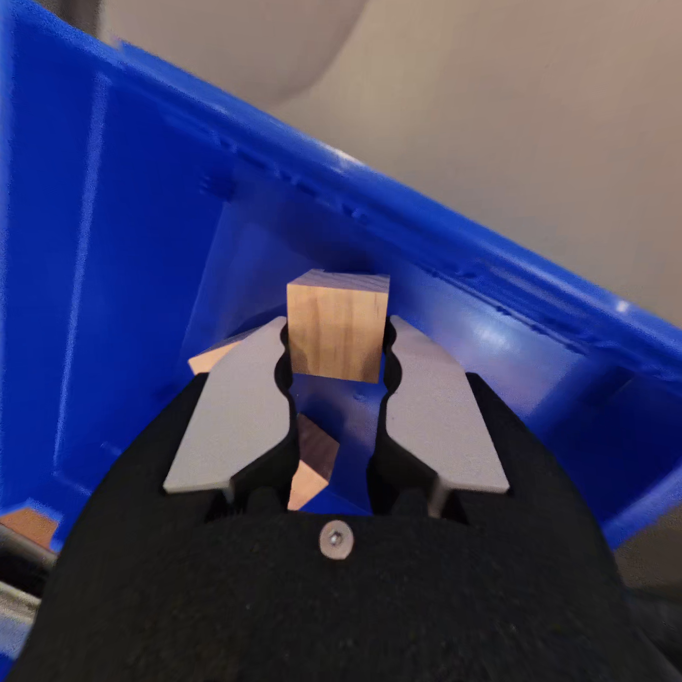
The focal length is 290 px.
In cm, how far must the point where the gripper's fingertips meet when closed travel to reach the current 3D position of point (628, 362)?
12.2

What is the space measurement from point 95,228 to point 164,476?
0.111m

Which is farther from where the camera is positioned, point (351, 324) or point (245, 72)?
point (245, 72)

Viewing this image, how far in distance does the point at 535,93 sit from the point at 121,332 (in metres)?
0.241

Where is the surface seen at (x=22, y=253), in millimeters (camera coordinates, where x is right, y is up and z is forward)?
(-112, 31, 101)

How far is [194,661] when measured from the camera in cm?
3.7

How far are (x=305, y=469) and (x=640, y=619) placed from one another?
28.6 centimetres

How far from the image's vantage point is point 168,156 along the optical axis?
0.127 metres

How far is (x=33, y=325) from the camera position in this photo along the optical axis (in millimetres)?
116

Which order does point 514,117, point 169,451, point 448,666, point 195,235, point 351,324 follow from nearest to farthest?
point 448,666
point 169,451
point 351,324
point 514,117
point 195,235

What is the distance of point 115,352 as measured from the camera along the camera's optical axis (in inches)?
6.28

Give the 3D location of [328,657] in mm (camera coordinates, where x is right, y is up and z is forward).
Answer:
(-2, -42, 38)

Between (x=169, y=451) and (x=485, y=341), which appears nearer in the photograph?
(x=169, y=451)

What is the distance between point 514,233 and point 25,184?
0.676 feet

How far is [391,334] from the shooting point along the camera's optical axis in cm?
11.5

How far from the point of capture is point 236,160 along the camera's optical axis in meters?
0.162

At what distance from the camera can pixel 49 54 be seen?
0.080 meters

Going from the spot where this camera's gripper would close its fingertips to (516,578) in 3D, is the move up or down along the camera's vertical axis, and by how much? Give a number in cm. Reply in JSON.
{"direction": "down", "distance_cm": 4.7}

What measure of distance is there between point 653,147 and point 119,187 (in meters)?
0.239

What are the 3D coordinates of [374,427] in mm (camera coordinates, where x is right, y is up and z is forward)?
(24, -62, 206)

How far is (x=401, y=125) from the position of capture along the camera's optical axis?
0.489 ft

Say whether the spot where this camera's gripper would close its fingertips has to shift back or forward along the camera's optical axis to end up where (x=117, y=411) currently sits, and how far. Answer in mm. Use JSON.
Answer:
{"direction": "forward", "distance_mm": 42}

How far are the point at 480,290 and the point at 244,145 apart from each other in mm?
116

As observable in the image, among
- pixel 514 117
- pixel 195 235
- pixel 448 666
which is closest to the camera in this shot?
pixel 448 666

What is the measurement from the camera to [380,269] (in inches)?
6.74

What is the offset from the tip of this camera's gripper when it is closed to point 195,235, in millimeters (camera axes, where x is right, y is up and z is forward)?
(-84, 52, 24)

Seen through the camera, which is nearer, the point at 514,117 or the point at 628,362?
the point at 628,362
